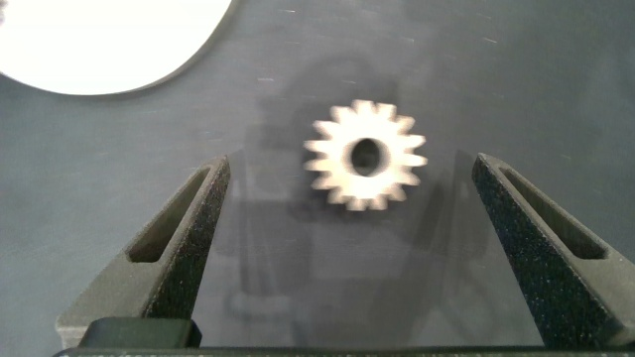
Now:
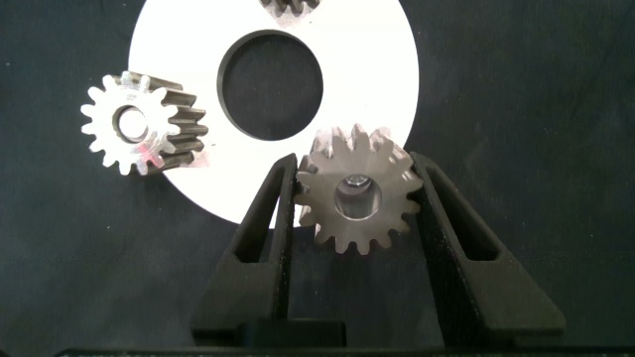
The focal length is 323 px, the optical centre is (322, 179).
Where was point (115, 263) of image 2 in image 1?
out of view
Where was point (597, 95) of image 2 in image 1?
out of view
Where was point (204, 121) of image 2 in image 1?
out of view
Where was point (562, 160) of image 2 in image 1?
out of view
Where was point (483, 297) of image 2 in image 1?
on the gripper
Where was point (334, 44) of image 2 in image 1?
out of view
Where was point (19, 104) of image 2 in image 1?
out of view
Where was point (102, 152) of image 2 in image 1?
out of view
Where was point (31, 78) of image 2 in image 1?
out of view
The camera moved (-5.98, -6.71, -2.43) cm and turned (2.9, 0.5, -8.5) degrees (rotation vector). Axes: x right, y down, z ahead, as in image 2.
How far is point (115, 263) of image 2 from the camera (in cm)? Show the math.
Same point in image 1: out of view, so can't triangulate
Estimated depth ≈ 18.1 cm
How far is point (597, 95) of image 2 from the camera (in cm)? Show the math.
Same point in image 1: out of view, so can't triangulate
Estimated depth ≈ 14.6 cm
